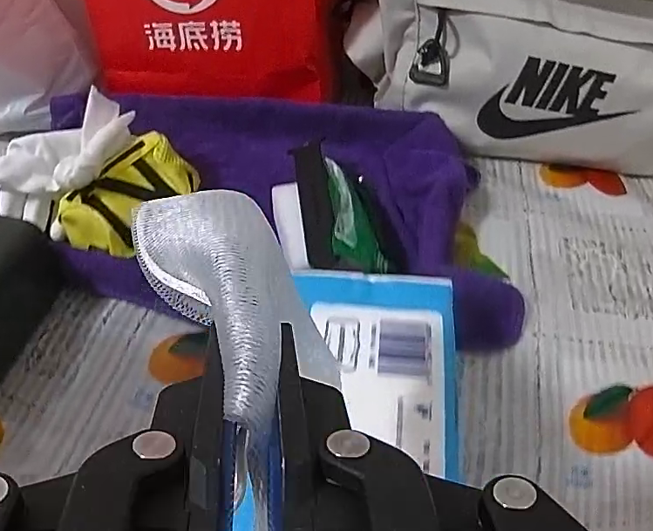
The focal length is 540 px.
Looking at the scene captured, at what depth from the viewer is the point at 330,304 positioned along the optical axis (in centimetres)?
26.2

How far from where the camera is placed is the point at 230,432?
0.090m

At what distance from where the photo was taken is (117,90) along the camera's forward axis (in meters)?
0.494

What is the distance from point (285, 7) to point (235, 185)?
0.153 meters

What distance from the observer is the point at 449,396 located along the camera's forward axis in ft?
0.748

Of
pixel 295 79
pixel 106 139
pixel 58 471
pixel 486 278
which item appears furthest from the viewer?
pixel 295 79

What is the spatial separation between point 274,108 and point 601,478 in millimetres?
377

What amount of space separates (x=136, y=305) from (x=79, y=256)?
0.161 ft

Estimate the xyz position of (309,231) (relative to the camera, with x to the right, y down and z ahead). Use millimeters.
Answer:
(-11, -21, 334)

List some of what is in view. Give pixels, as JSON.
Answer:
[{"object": "clear bag", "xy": [222, 270]}]

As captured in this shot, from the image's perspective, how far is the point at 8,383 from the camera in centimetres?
28.8

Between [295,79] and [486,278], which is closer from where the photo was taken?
[486,278]

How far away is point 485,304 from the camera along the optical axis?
0.307m

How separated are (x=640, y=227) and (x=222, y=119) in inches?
14.74

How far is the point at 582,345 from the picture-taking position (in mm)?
312

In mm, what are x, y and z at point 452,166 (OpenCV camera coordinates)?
(90, -68, 371)

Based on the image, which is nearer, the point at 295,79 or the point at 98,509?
the point at 98,509

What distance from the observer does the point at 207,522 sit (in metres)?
0.069
